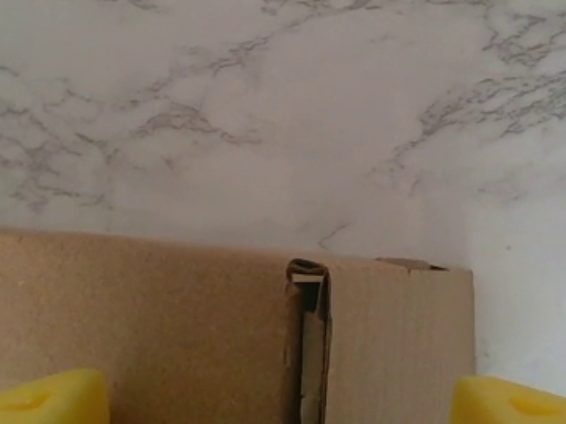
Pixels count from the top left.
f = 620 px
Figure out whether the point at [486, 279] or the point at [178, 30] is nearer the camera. The point at [486, 279]
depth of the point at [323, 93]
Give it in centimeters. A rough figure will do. 25 cm
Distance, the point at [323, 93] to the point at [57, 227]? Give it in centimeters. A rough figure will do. 15 cm
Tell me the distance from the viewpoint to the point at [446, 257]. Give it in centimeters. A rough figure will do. 23 cm
